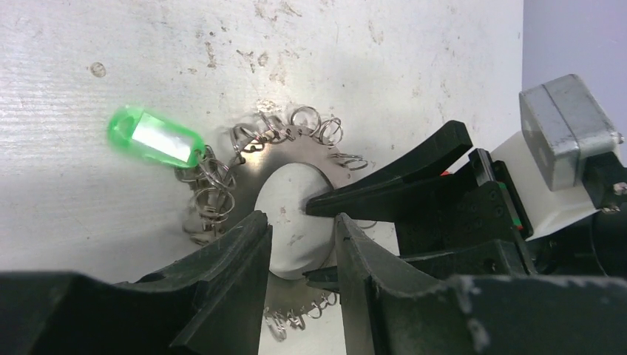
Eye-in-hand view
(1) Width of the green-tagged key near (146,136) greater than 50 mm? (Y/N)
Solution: N.
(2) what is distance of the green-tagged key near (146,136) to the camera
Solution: The depth is 17.0 cm.
